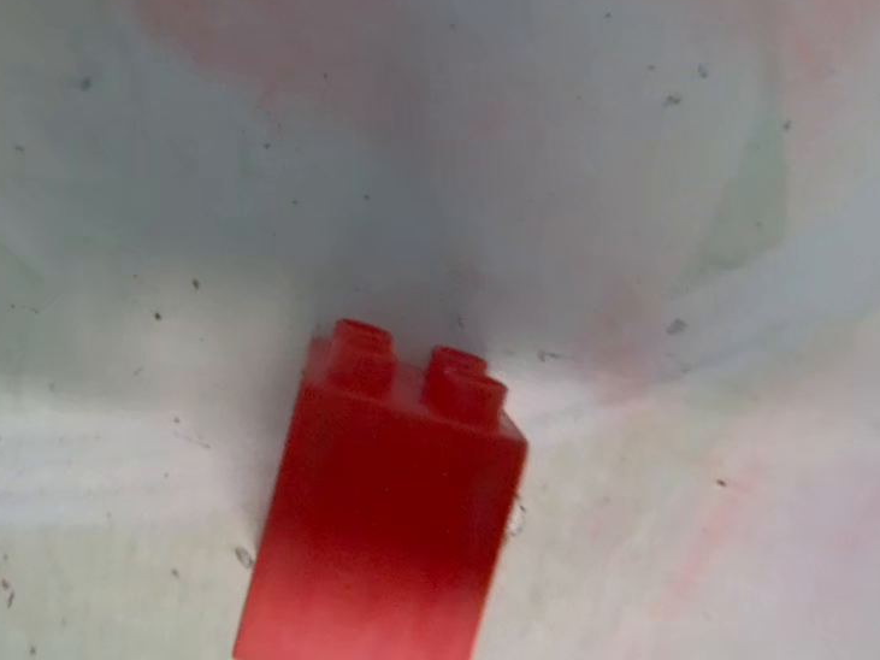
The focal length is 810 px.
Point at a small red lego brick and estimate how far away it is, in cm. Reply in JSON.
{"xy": [381, 535], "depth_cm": 11.1}
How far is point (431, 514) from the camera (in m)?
0.111
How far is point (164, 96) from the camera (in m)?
0.132
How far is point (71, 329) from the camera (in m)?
0.137
